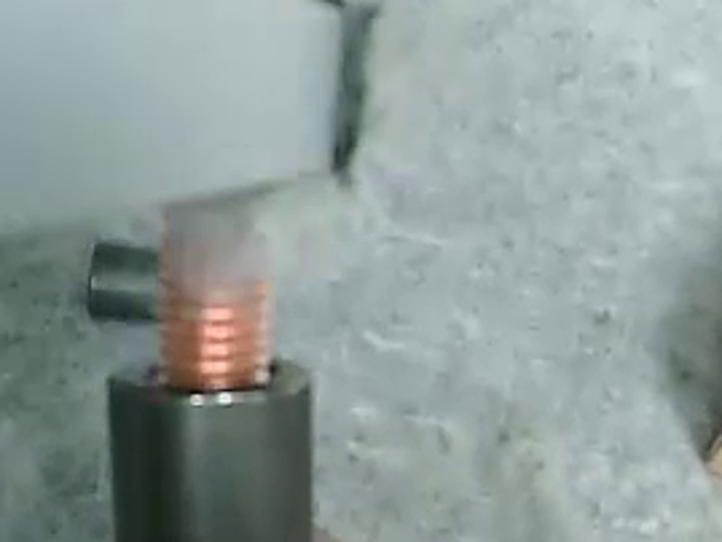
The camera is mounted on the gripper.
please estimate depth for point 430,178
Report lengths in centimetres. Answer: 32.9 cm.
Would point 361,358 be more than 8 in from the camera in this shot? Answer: Yes.
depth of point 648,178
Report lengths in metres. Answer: 0.347 m.
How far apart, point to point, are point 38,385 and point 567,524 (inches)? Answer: 4.6 in.
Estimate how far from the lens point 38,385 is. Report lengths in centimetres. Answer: 25.7 cm.
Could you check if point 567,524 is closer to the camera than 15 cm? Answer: No.
